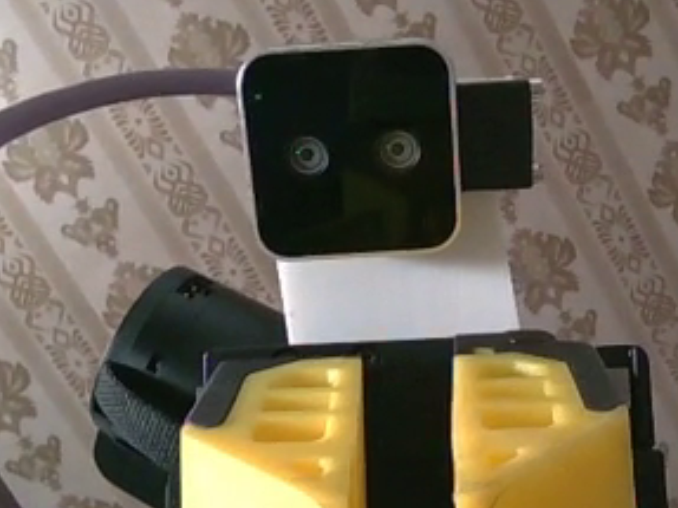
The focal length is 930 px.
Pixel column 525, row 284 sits 74.5cm from the camera.
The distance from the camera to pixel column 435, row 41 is 72.3cm.
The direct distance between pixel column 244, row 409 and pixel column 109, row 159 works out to 61.2cm.
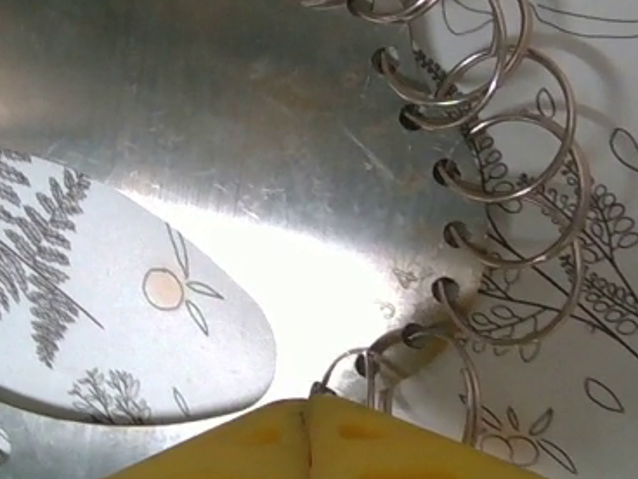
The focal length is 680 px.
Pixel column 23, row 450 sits 14.3cm from the camera.
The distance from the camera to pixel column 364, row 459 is 7.5cm.
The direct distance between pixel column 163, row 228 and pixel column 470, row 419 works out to 6.2cm.
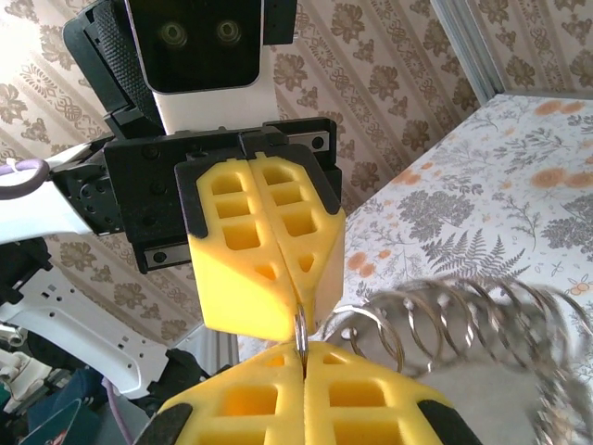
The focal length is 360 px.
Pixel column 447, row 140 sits 71.9cm from the camera.
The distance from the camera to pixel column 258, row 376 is 7.2cm.
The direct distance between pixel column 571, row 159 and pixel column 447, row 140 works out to 25.6cm.
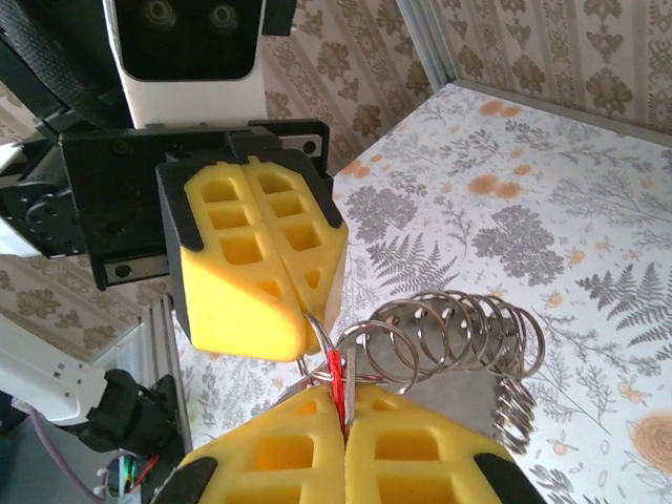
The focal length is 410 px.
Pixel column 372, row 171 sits 74.5cm from the camera.
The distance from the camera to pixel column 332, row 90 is 78.1cm.
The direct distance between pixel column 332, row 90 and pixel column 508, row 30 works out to 31.7cm.
